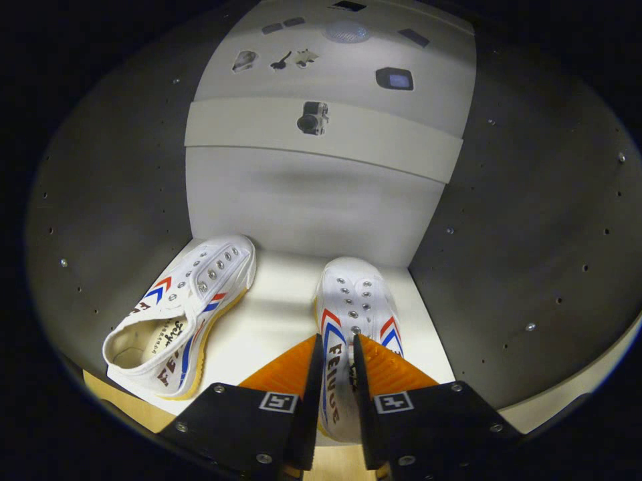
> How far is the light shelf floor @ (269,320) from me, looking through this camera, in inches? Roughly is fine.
8 inches
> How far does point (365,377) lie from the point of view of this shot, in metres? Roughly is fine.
0.09 metres
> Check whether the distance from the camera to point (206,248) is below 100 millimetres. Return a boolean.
false
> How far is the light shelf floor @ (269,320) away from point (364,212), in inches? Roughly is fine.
7 inches
